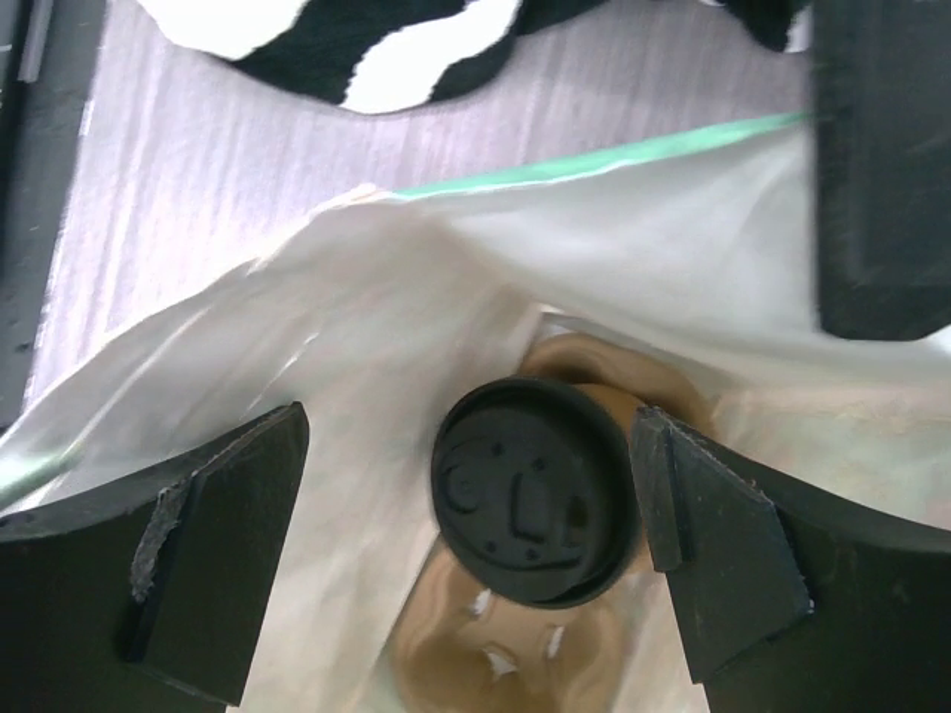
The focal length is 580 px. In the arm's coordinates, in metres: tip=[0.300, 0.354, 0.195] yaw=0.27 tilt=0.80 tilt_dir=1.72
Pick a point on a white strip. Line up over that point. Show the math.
White strip: at (397, 73)
Spot straight below the gripper: (434, 363)
Offset right in the picture ≈ -0.019 m
Offset up in the picture ≈ 0.148 m
Picture right, in the arm's axes = (cos(yaw), sin(yaw)) = (cos(0.27), sin(0.27)) = (0.964, 0.267)
Picture up, in the arm's axes = (-sin(yaw), cos(yaw)) = (-0.267, 0.964)
Move = offset right · picture right + offset up · picture up = -0.019 · (0.964, 0.267) + 0.148 · (-0.267, 0.964) = (-0.058, 0.138) m
New position = tip + move = (0.300, 0.354) + (-0.058, 0.138) = (0.242, 0.492) m
Distance to move = √((-0.058)² + 0.138²) = 0.150 m
Lined up to begin with (within 0.02 m)? 0.150 ≥ 0.02, so no
